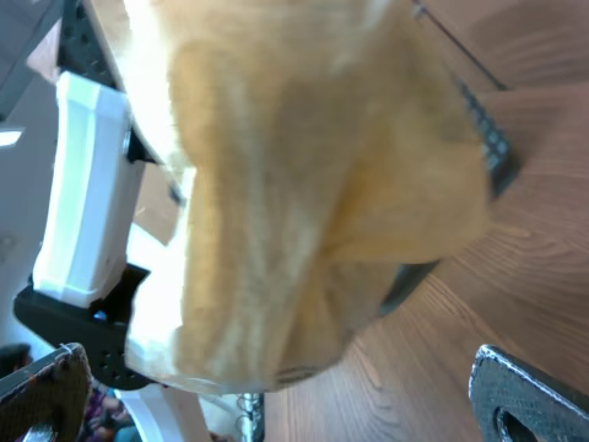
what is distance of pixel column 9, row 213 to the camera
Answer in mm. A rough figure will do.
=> Approximately 3437 millimetres
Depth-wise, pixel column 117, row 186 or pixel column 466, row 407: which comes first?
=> Pixel column 117, row 186
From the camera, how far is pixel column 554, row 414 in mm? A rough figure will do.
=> Approximately 69 millimetres
